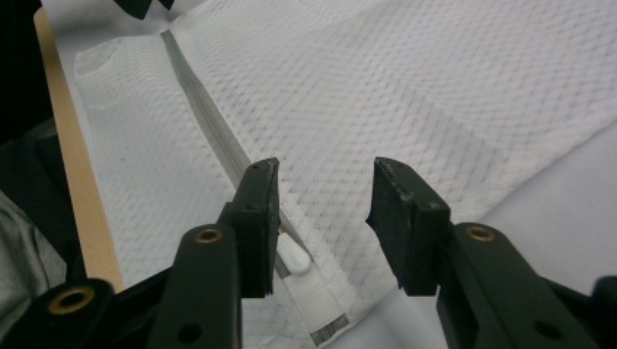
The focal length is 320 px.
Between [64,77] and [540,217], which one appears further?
[64,77]

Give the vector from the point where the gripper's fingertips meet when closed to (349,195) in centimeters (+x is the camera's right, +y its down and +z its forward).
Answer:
(1.3, 0.5, 5.1)

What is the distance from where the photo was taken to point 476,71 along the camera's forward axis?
7.22 inches

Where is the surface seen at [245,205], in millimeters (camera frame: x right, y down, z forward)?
(-15, 8, 78)

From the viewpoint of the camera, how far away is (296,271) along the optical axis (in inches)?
5.85

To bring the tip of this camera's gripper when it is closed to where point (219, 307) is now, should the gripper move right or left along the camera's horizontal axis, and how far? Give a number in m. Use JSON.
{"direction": "left", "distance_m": 0.023}

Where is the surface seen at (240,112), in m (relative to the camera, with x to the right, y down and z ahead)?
(-0.043, -0.039, 0.201)

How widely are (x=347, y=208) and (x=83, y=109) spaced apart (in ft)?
0.80

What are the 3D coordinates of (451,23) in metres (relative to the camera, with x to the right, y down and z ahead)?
(0.094, -0.098, 0.206)

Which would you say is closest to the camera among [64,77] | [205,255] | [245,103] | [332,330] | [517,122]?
[205,255]

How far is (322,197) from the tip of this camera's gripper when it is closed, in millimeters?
54

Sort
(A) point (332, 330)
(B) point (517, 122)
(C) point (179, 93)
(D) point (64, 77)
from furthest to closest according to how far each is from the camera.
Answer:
(D) point (64, 77), (C) point (179, 93), (B) point (517, 122), (A) point (332, 330)

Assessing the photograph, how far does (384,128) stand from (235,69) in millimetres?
118

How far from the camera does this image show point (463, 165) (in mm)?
156

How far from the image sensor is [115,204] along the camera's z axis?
0.20 metres

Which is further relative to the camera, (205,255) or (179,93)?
(179,93)

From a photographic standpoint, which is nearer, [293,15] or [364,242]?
[364,242]

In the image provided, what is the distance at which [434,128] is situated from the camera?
17.1 cm

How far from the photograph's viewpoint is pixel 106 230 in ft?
0.70

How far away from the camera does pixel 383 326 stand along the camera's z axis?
0.13 m

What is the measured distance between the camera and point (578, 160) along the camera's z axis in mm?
147

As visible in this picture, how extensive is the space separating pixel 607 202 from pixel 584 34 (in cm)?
10.4

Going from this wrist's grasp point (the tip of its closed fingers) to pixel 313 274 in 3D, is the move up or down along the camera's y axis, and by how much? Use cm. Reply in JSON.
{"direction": "down", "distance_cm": 4.0}

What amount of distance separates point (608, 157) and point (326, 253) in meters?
0.14

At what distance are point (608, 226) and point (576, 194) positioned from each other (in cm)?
1.6

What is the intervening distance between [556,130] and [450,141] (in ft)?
0.16

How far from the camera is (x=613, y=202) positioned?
0.14 m
